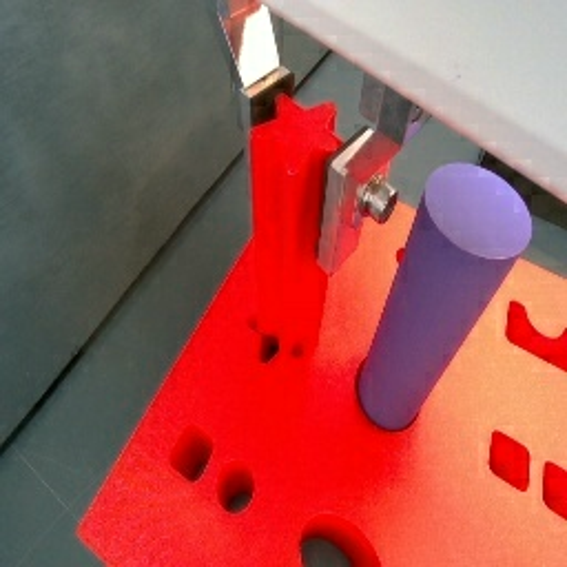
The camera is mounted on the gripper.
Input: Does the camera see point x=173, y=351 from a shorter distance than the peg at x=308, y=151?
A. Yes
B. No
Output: B
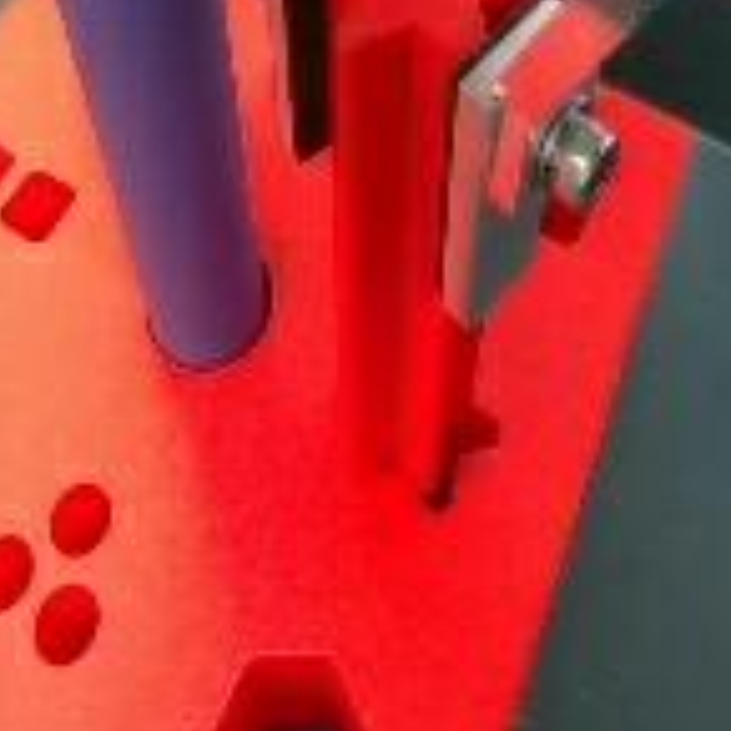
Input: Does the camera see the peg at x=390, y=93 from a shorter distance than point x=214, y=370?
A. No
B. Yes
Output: B
